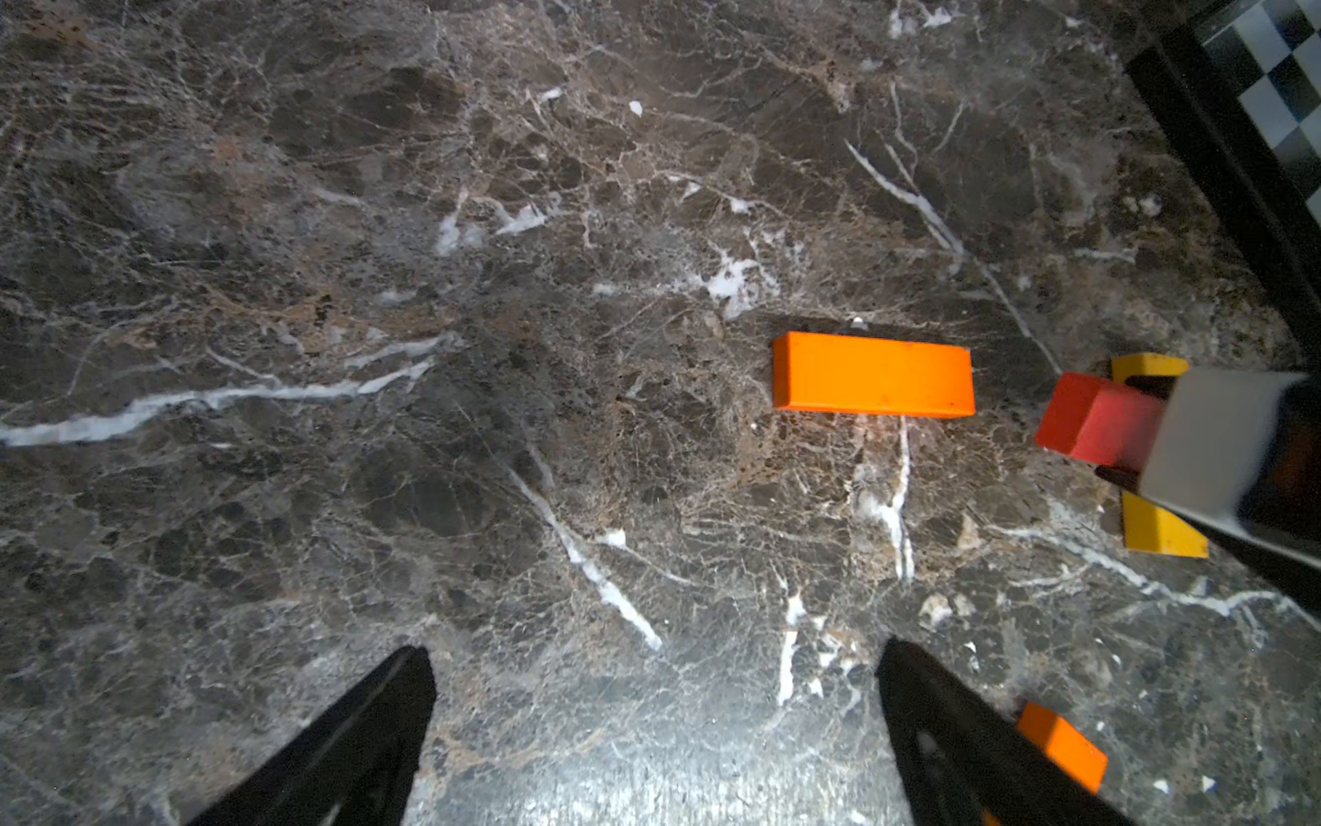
Operator: In the real world, how wide is the orange block near (836,374)?
Robot: 3.0 cm.
Operator: Estimate the distance from the camera to the orange block near (836,374).
Robot: 19.1 cm.
